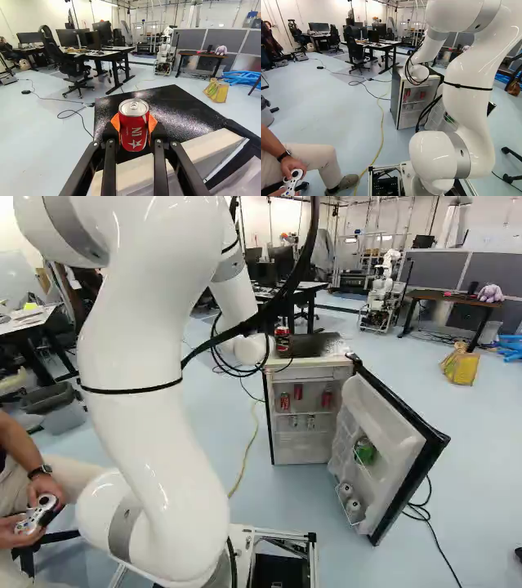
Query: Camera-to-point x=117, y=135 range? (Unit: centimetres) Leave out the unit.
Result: 13.4
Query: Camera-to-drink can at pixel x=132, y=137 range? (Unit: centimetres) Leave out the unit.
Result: 18.1
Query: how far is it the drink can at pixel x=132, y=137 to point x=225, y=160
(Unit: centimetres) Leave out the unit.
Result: 41.7
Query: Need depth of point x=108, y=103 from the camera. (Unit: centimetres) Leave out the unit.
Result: 45.3
